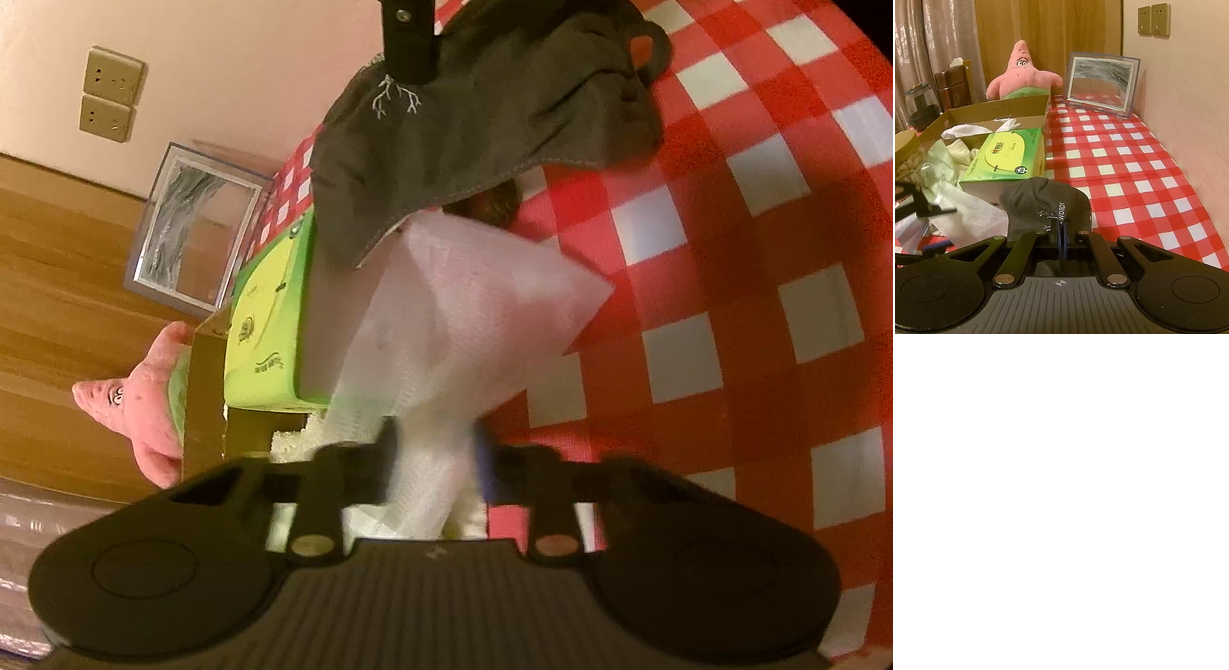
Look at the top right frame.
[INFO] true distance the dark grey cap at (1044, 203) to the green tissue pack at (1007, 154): 13 centimetres.
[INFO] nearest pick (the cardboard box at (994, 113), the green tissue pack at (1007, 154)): The green tissue pack.
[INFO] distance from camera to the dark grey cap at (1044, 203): 15 centimetres.
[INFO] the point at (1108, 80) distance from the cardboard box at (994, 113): 34 centimetres.
